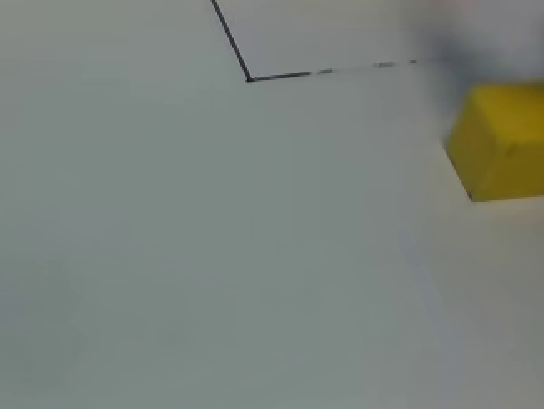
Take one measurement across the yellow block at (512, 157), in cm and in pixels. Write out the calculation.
Physical span ≈ 5.2 cm
Opposite edges: (509, 86), (515, 197)
Span in pixels = √((515 - 509)² + (197 - 86)²) = 111 px
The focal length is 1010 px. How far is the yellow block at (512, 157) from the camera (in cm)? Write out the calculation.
Depth = focal length × physical span / span in pixels = 1010 × 5.2 / 111 = 47.3 cm
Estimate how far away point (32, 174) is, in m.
0.486
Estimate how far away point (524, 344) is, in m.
0.438
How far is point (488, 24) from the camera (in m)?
0.564
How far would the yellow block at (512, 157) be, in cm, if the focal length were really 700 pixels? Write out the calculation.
Depth = focal length × physical span / span in pixels = 700 × 5.2 / 111 = 32.8 cm
